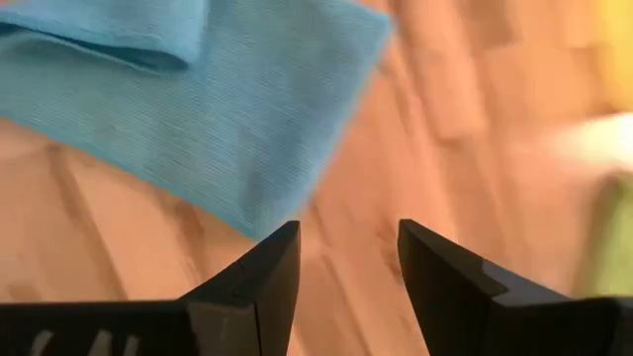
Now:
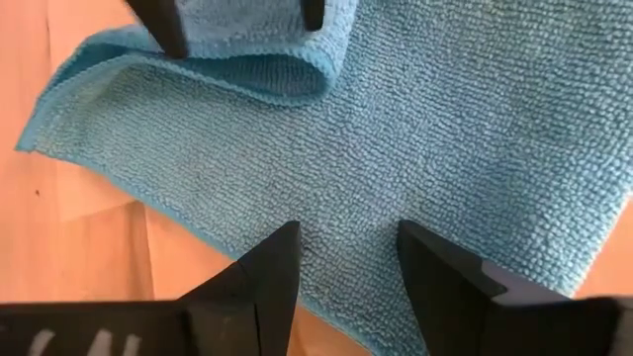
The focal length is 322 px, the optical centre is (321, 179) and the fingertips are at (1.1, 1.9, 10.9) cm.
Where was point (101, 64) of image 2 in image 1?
[10, 38]
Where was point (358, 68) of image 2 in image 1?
[211, 52]
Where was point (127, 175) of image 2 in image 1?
[41, 121]
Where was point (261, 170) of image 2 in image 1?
[151, 119]
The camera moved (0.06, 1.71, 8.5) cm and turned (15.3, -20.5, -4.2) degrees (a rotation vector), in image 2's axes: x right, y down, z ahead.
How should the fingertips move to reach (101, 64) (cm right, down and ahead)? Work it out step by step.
In image 1: (10, 38)
Lens distortion: too large to triangulate
Depth by eye: about 13.3 cm
Right of the camera = (x - centre x) * depth / focal length = (101 - 321) * 13.3 / 322 = -9.1 cm
Down from the camera = (y - centre y) * depth / focal length = (64 - 179) * 13.3 / 322 = -4.8 cm
From the fingertips = (right, down, depth) - fingertips = (-9.1, -4.8, 13.3) - (1.1, 1.9, 10.9) = (-10.2, -6.7, 2.4) cm
Between the fingers? no
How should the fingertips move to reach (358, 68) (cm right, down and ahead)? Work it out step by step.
In image 1: (211, 52)
Lens distortion: small
With the camera's turn undone = (211, 52) rotated by (-15.3, 20.5, 4.2) degrees = (339, 145)
Parallax in y = 145 - 68 = 77 px
Pixels from centre = 145 - 179 = -34 px
Depth = (focal length * move down - pixels from centre * move ahead) / parallax = (322 * 1.71 - (-34) * 8.5) / 77 = (550.62 - (-289)) / 77 = 839.62 / 77 = 10.9 cm
Right of the camera = (x - centre x) * depth / focal length = (358 - 321) * 10.9 / 322 = 1.3 cm
Down from the camera = (y - centre y) * depth / focal length = (68 - 179) * 10.9 / 322 = -3.8 cm
From the fingertips = (right, down, depth) - fingertips = (1.3, -3.8, 10.9) - (1.1, 1.9, 10.9) = (0.2, -5.7, 0.0) cm
Between the fingers? no
